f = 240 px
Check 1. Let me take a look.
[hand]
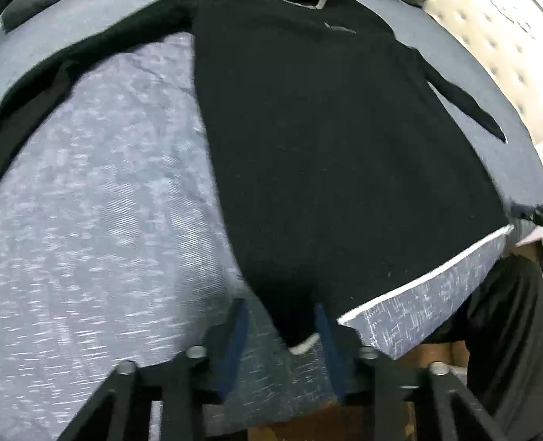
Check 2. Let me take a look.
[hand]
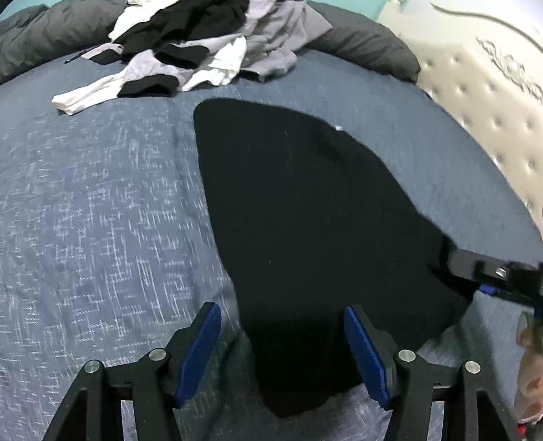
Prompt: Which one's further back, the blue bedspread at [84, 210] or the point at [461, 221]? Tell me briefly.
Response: The farther one is the point at [461, 221].

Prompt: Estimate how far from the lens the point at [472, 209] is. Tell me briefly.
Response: 372 mm or so.

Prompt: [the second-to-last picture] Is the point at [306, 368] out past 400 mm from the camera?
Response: no

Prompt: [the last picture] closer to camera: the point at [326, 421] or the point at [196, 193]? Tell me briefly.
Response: The point at [326, 421] is closer to the camera.

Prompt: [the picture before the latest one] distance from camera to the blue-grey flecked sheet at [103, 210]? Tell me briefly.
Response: It's about 158 mm away.

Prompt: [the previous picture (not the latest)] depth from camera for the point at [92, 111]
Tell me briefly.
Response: The camera is 182 mm from the point at [92, 111].

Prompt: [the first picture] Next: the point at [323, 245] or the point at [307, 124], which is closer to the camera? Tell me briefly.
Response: Closer: the point at [323, 245]

